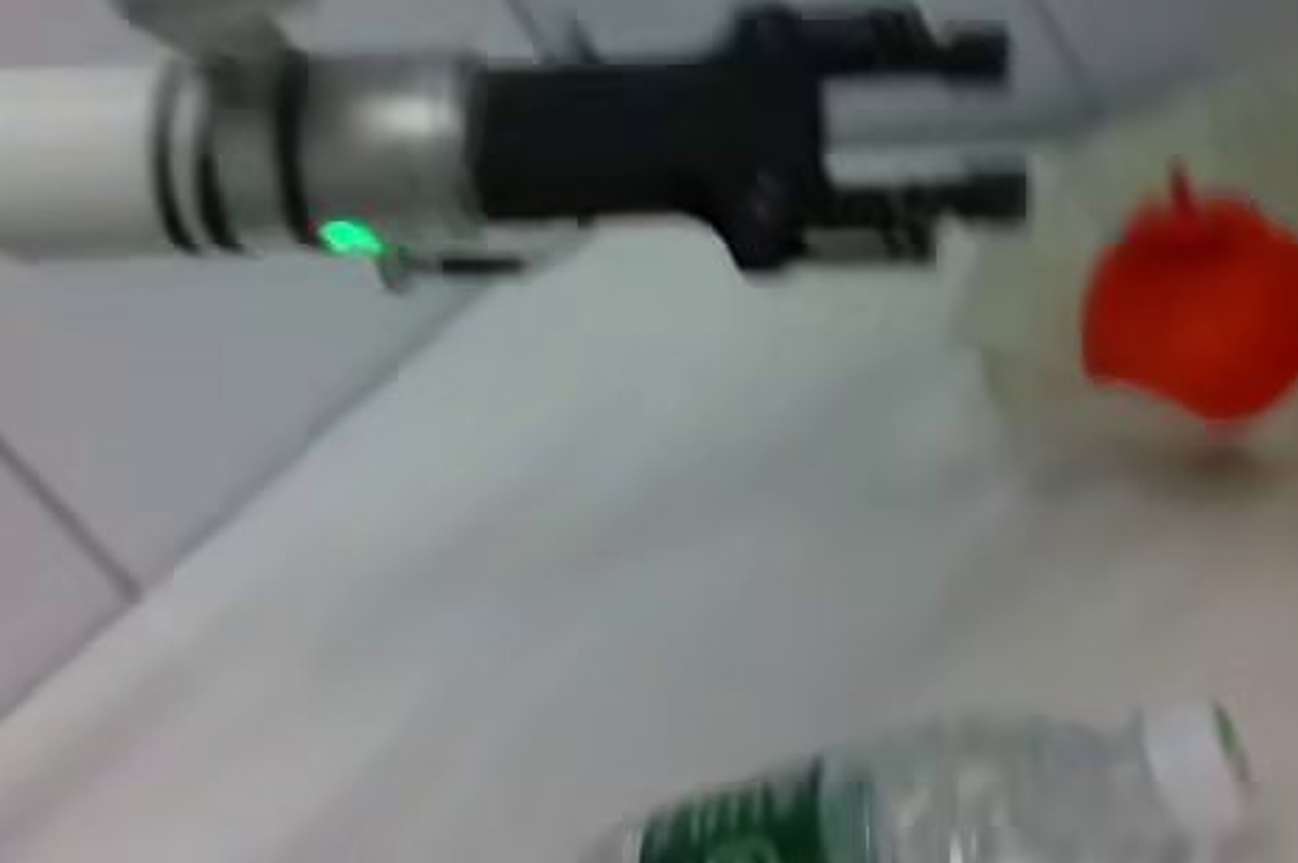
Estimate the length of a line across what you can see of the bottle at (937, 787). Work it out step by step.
Physical span ≈ 13.6 cm
Opposite edges: (719, 787), (1251, 787)
Apparent span = 1251 − 719 = 532 px
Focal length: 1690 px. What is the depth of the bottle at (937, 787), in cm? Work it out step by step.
Distance from the camera = focal length × physical span ÷ apparent span = 1690 × 13.6 ÷ 532 = 43.2 cm
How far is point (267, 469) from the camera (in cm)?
99.8
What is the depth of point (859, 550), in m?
0.612
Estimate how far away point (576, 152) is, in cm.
46.4
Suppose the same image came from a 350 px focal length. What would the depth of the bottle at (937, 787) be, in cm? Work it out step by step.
Distance from the camera = focal length × physical span ÷ apparent span = 350 × 13.6 ÷ 532 = 8.9 cm
